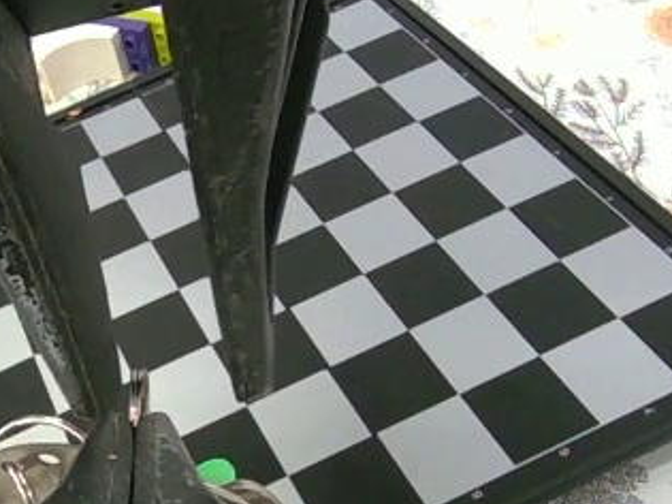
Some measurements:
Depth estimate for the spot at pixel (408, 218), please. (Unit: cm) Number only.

43.1

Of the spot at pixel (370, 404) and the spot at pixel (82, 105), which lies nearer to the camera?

spot at pixel (370, 404)

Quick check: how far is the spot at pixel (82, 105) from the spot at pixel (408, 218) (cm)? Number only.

19.9

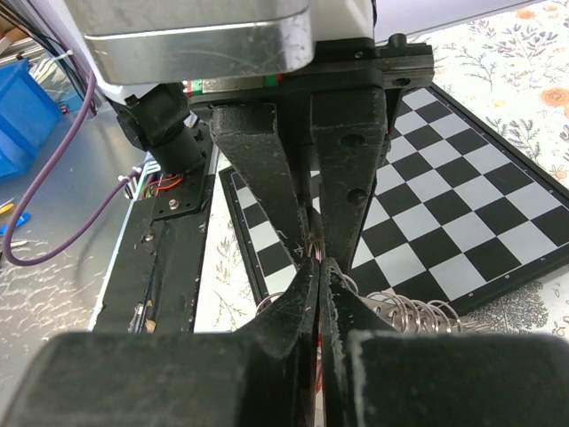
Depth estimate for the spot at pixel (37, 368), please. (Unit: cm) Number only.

3.4

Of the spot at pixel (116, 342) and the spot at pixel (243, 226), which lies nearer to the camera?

spot at pixel (116, 342)

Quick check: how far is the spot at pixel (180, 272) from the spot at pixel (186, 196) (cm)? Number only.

12.2

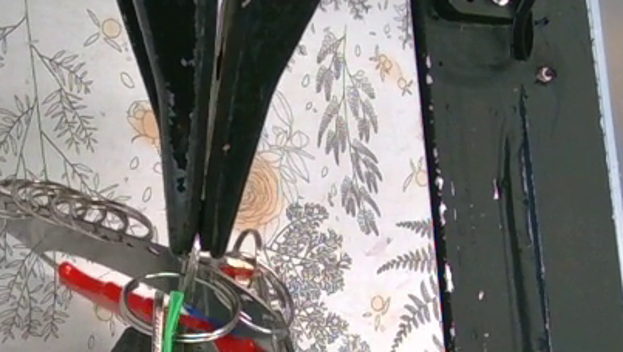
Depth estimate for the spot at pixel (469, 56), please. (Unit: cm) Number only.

40.6

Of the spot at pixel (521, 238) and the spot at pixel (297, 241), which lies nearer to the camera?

spot at pixel (297, 241)

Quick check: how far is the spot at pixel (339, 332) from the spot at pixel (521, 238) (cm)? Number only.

12.7

